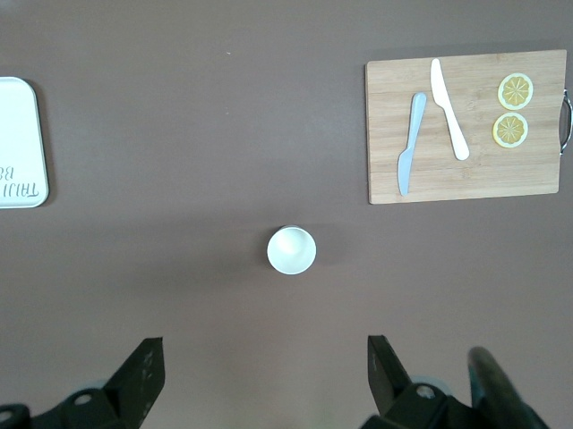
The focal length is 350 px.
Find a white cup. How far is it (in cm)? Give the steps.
Pixel: (291, 250)
Endpoints: (274, 267), (308, 233)
Size in pixels = √((308 − 274)² + (267 − 233)²) = 48 px
True size ≈ 8.2 cm
Depth = focal length × true size / size in pixels = 350 × 8.2 / 48 = 59.8 cm
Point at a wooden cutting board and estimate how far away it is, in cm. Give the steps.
Pixel: (525, 169)
Endpoints: (463, 56), (472, 197)
Size in pixels = √((472 − 463)² + (197 − 56)²) = 141 px
True size ≈ 23.9 cm
Depth = focal length × true size / size in pixels = 350 × 23.9 / 141 = 59.3 cm
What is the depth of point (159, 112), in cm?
59.4
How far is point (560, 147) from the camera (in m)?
0.601
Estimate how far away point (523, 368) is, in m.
0.666
